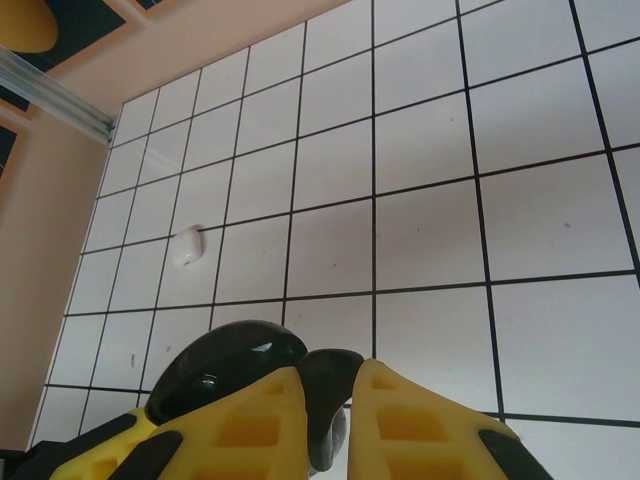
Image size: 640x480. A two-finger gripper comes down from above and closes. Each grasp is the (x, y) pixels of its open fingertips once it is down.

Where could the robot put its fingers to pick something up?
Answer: [[176, 274], [200, 223]]

